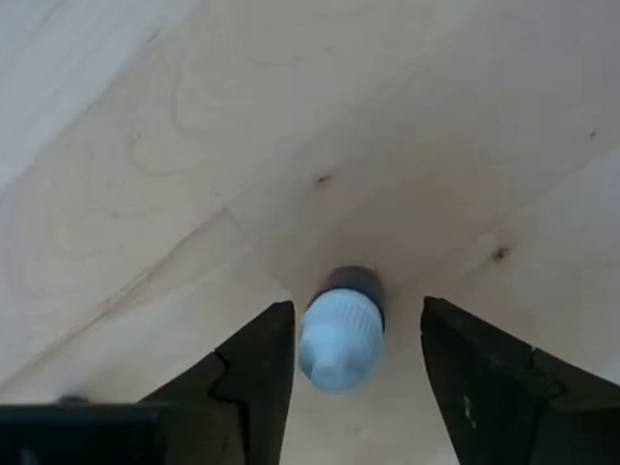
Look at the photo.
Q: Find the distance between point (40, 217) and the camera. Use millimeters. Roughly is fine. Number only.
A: 129
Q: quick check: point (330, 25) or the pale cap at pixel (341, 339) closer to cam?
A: pale cap at pixel (341, 339)
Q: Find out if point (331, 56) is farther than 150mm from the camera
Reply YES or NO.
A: NO
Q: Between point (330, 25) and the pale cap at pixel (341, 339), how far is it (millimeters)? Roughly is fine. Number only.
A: 79
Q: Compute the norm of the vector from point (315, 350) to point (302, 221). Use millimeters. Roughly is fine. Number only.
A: 41
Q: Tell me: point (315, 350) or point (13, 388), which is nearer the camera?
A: point (315, 350)
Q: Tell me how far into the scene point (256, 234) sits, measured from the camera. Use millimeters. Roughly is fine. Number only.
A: 118
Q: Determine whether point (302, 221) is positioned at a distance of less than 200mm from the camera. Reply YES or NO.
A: YES
